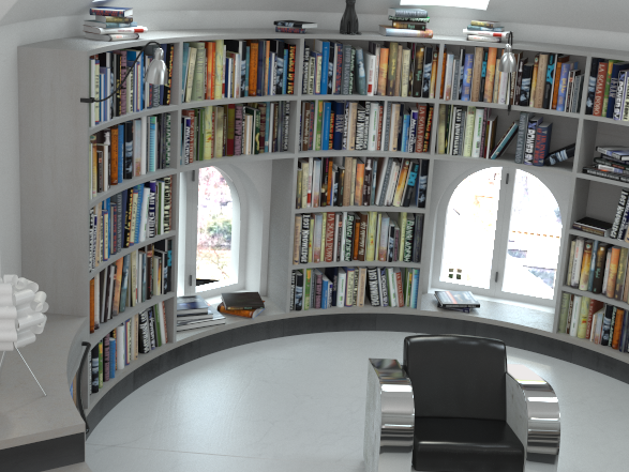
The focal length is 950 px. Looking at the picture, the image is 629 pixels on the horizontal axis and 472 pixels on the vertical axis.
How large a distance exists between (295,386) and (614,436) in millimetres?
1866

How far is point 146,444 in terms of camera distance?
5.08 metres

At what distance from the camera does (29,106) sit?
15.1 feet

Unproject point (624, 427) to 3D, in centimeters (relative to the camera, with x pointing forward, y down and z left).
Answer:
(557, 110, -179)

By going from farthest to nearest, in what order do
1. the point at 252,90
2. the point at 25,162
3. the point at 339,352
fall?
the point at 339,352 → the point at 252,90 → the point at 25,162

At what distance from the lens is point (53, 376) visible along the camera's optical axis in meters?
4.25

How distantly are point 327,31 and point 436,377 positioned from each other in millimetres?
2541

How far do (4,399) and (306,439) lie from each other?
1796mm

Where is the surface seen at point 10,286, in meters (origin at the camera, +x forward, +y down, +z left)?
(3.84, 0.20, 1.22)

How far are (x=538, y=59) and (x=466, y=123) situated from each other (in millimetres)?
628

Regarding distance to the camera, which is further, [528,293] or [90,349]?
[528,293]

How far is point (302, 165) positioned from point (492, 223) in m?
25.5

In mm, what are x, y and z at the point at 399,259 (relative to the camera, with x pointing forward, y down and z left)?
(6620, 161, -588)

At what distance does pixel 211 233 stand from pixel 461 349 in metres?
22.5

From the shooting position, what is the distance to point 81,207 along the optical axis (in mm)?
4733

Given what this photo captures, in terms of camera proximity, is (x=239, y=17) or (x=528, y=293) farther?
(x=528, y=293)

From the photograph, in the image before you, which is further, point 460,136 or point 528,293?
point 528,293

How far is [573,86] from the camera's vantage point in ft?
19.6

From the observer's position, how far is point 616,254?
604 cm

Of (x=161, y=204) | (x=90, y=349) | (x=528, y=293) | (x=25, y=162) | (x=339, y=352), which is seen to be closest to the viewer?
(x=25, y=162)

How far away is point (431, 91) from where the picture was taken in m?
6.25

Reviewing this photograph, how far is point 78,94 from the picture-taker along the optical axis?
4.56 m

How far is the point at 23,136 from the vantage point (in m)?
4.65
